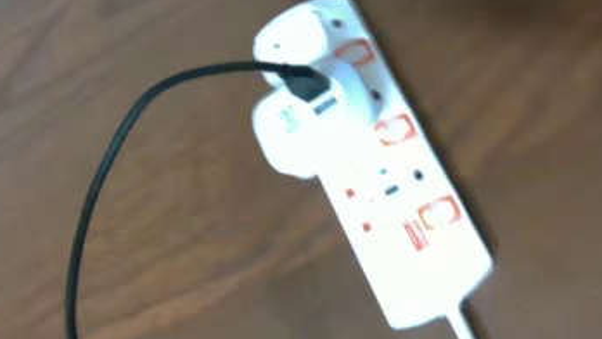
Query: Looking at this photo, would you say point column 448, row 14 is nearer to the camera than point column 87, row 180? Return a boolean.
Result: True
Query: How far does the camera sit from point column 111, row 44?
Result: Looks like 458 millimeters.
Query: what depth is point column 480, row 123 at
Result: 329 millimeters or so.
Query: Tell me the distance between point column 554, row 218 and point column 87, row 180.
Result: It's about 338 millimeters.
